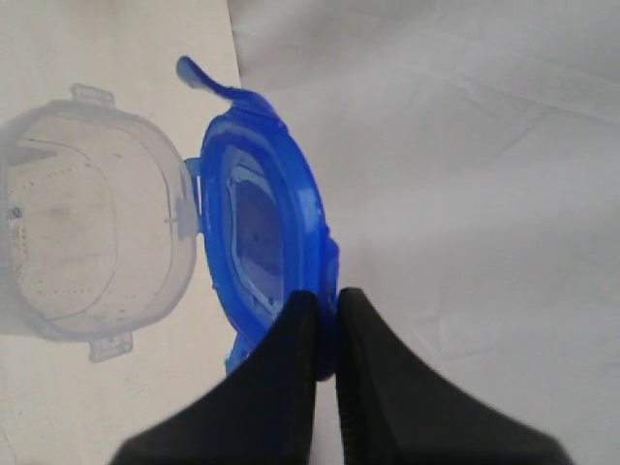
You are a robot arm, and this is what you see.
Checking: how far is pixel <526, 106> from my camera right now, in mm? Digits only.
432
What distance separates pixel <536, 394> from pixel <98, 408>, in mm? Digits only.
399
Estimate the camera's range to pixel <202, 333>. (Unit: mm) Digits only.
457
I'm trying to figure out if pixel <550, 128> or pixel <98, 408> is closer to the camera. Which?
pixel <98, 408>
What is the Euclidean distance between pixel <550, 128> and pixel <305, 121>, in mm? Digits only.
243
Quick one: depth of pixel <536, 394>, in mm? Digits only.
476
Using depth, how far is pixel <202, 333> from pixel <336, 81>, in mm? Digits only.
290
